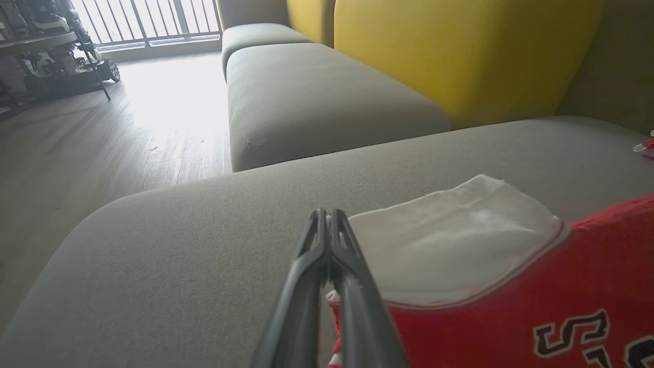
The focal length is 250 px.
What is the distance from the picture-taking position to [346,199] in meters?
0.315

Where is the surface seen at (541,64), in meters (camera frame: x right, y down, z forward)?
(0.519, -0.317, 0.579)

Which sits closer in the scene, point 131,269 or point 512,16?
point 131,269

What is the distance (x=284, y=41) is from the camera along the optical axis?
146.5cm

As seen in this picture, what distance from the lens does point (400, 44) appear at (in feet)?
2.824

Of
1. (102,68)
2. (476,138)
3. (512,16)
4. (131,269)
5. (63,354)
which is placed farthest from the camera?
(102,68)

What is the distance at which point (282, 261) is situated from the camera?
247 mm

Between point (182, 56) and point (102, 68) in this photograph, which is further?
point (182, 56)

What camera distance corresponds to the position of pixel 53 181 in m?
1.019

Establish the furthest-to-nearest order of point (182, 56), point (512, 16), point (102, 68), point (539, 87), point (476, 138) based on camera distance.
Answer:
point (182, 56) → point (102, 68) → point (539, 87) → point (512, 16) → point (476, 138)

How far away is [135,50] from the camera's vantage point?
2.874 metres

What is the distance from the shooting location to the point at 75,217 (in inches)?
33.47

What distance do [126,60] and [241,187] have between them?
376.6 cm

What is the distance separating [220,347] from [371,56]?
45.40 inches

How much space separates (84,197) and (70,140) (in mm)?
676

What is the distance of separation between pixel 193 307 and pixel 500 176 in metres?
0.399

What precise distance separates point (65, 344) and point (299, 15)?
7.621 feet

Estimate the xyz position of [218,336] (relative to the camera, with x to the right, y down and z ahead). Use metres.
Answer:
(-0.087, 0.113, 0.196)

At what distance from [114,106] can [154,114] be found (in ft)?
1.393

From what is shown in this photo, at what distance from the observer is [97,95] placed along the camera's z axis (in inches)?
75.14

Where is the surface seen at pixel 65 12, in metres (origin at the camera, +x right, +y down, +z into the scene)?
(-2.041, -1.427, 1.778)

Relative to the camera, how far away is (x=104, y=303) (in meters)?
0.225

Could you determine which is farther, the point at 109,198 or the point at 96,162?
the point at 96,162
